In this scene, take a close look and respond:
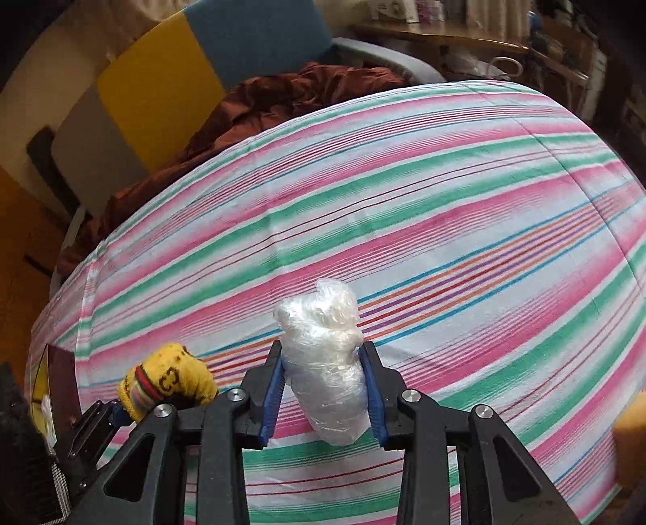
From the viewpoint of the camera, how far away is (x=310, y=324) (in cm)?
9.8

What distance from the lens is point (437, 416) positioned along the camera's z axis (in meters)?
0.066

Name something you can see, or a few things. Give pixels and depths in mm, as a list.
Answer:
- rolled yellow sock (168, 380): 122 mm

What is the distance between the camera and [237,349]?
0.167 meters

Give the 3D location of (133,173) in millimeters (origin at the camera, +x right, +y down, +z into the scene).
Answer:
(-685, -399, 645)

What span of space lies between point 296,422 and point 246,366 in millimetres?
52

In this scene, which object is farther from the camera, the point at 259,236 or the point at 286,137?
the point at 286,137

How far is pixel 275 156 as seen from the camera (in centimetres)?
24.7

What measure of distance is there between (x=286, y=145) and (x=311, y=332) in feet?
0.777

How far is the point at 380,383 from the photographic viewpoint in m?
0.087

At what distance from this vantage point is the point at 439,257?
0.156 m

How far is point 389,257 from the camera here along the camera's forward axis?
0.545 feet

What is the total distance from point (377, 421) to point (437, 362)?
0.073 m

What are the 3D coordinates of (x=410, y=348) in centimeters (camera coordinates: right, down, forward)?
(5.2, 3.9, 13.8)

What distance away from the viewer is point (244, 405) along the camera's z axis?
74 millimetres

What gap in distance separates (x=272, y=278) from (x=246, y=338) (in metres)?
0.048

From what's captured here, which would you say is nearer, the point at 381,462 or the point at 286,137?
the point at 381,462

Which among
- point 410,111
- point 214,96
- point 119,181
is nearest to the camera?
point 410,111
